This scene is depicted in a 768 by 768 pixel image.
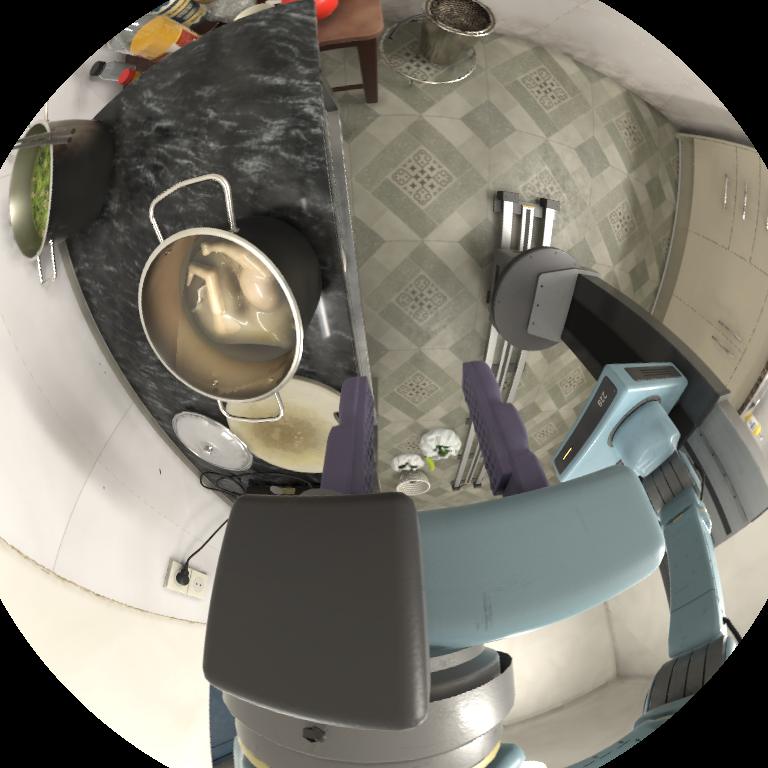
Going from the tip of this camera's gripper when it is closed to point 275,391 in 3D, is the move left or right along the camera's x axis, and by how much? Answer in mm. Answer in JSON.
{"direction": "left", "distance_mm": 106}

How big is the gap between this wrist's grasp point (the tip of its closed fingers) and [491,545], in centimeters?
8.6

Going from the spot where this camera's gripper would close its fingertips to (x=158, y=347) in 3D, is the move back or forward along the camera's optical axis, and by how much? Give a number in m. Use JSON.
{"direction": "forward", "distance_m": 0.100}

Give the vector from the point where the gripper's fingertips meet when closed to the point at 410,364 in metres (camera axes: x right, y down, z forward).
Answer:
(0.139, -0.100, 1.213)

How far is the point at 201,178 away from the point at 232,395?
0.225m

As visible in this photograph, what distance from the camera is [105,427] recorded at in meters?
0.332

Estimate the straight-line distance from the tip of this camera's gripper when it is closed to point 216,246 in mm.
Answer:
241

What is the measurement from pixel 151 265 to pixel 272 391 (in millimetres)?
180

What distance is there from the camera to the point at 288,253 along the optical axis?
0.215m

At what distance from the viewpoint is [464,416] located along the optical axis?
159.9 centimetres

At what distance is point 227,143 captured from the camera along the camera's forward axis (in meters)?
0.179

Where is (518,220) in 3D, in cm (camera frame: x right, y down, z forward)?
(55.2, -67.2, 84.8)

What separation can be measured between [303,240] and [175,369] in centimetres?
20.9

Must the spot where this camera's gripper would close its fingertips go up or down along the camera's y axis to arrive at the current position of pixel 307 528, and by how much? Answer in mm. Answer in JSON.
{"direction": "down", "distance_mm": 18}

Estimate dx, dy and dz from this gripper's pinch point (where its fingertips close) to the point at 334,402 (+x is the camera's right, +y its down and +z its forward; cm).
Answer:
(-7.7, 2.9, 31.5)

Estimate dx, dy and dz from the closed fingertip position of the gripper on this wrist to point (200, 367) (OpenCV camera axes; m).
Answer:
(-0.219, -0.022, 0.152)

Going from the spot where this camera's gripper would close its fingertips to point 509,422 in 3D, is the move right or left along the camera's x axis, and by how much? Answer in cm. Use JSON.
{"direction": "right", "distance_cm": 4.7}

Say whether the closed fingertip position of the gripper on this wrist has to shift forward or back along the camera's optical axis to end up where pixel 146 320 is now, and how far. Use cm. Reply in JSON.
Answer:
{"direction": "forward", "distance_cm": 7.6}

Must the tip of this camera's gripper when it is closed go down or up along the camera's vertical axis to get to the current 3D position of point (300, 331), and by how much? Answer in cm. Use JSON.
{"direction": "up", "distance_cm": 4.6}

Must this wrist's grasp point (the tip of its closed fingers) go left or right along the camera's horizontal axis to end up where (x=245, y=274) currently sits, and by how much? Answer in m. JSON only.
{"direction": "left", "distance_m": 0.141}
